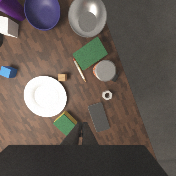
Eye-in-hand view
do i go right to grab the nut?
Yes.
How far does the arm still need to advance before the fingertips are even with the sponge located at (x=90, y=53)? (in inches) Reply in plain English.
About 8.2 in.
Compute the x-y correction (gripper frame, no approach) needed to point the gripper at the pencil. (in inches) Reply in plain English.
The move is 1.0 in to the left and 4.2 in up.
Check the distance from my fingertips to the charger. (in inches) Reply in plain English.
Approximately 10.8 in.
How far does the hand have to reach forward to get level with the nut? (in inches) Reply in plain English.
Approximately 9.7 in.
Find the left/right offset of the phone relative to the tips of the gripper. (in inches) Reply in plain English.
It comes to 2.4 in to the right.
